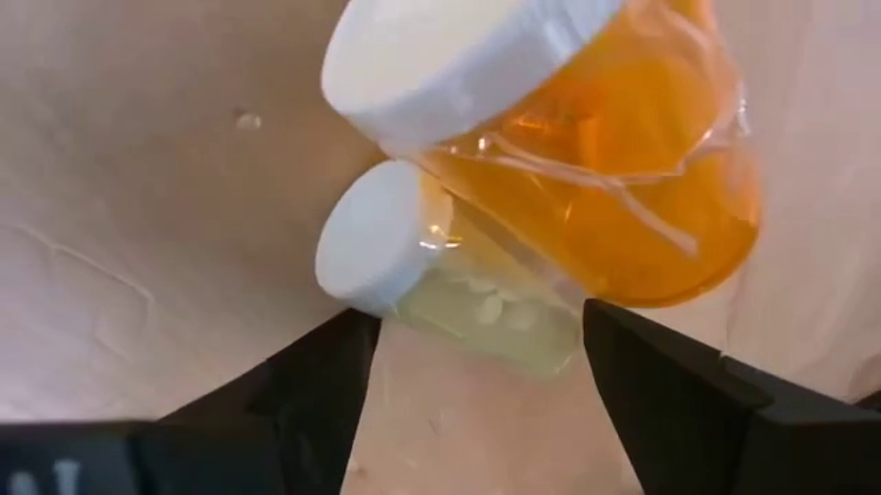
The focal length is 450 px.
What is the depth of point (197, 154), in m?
0.070
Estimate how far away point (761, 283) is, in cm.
14.1
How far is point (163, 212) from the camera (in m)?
0.074
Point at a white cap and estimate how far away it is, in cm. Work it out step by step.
Position in the image: (387, 227)
Edge pixels: (336, 297), (427, 176)
Apparent span = √((427 − 336)² + (297 − 176)²) = 151 px
Physical span ≈ 2.8 cm
Depth = focal length × physical span ÷ apparent span = 450 × 2.8 ÷ 151 = 8.3 cm
